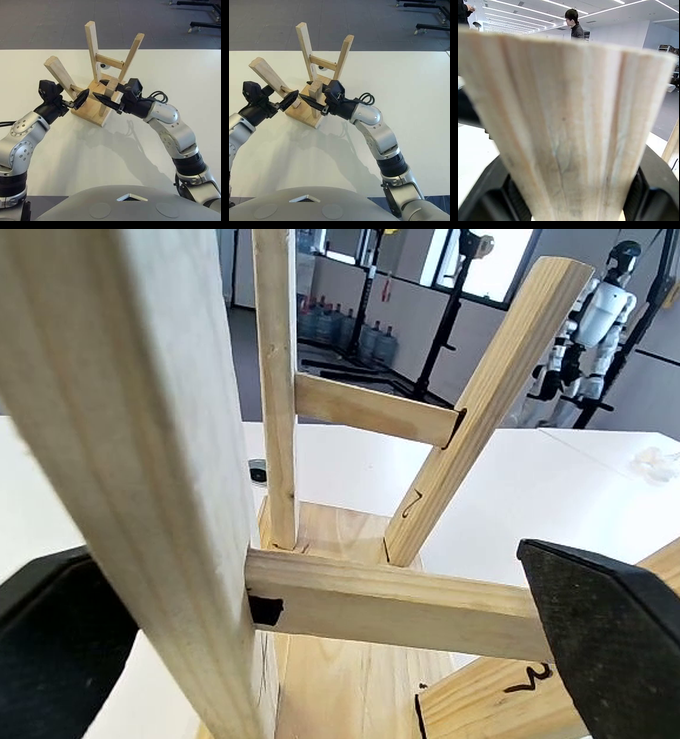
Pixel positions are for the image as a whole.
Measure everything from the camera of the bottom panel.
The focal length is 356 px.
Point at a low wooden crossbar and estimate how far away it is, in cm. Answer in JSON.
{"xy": [391, 603], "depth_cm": 8.5}
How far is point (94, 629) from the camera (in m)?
0.067
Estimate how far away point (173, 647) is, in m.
0.078
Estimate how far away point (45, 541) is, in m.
0.241
